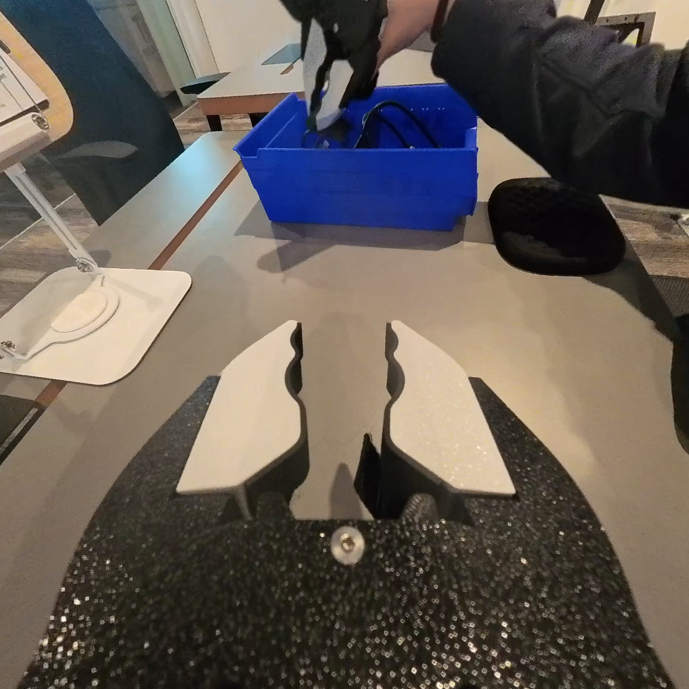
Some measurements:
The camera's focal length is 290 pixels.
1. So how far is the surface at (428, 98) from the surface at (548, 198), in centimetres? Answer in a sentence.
The distance of the surface at (428, 98) from the surface at (548, 198) is about 22.8 centimetres.
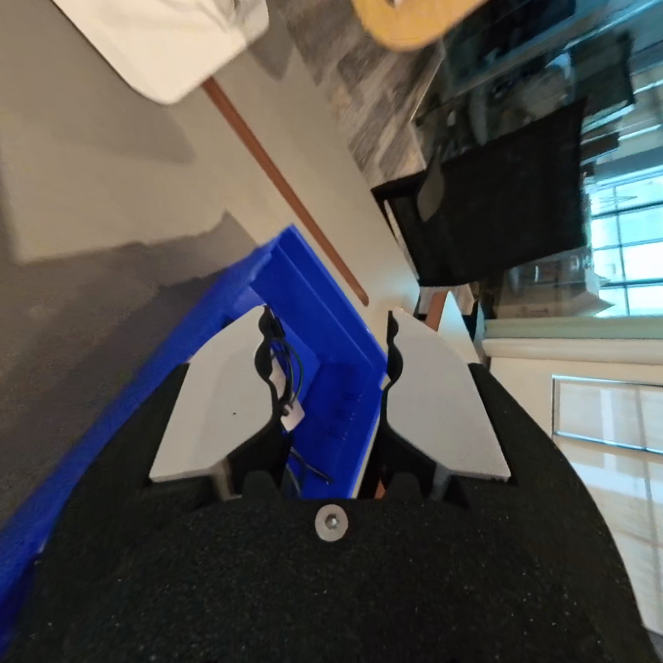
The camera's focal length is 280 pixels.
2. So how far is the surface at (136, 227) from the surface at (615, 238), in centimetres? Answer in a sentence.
The distance of the surface at (136, 227) from the surface at (615, 238) is about 573.3 centimetres.
